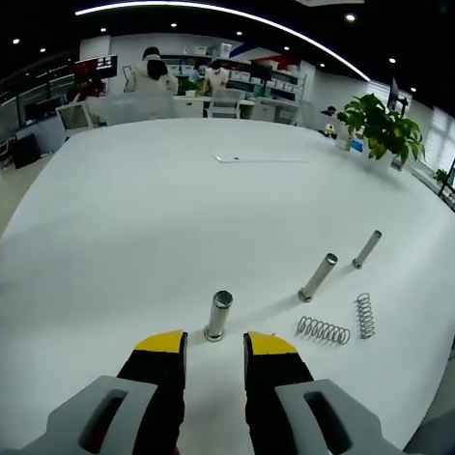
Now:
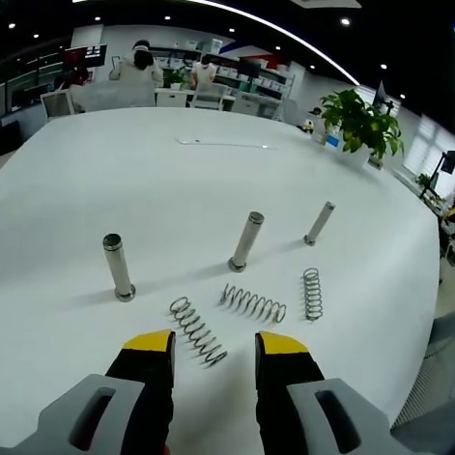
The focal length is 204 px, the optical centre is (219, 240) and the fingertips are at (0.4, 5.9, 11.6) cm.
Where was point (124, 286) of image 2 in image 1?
[219, 331]
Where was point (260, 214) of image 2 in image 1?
[334, 256]
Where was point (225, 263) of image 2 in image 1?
[295, 295]
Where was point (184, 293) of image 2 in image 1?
[266, 328]
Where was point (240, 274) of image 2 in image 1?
[308, 305]
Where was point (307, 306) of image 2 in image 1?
[362, 327]
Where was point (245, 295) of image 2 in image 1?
[317, 324]
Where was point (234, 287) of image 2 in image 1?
[308, 318]
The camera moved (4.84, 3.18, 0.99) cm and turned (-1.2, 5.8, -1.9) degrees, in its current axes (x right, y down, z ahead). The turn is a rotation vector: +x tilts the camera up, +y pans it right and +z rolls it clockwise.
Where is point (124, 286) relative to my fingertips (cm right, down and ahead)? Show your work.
In image 1: (219, 331)
Lens distortion: too large to triangulate
Depth by eye ≈ 12.7 cm
Right of the camera ≈ -6.6 cm
Down from the camera ≈ 3.2 cm
From the fingertips = (right, down, depth) − fingertips = (-6.6, 3.2, 12.7) − (0.4, 5.9, 11.6) = (-7.0, -2.7, 1.1) cm
Is that point where the fingertips would close? no
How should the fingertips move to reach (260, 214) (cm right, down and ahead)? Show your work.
In image 1: (334, 256)
Lens distortion: too large to triangulate
Depth by eye ≈ 15.1 cm
Right of the camera = (x − centre x) × depth / focal length = (260 − 219) × 15.1 / 204 = 3.0 cm
Down from the camera = (y − centre y) × depth / focal length = (214 − 240) × 15.1 / 204 = -1.9 cm
From the fingertips = (right, down, depth) − fingertips = (3.0, -1.9, 15.1) − (0.4, 5.9, 11.6) = (2.6, -7.8, 3.5) cm
Is that point where the fingertips would close? no
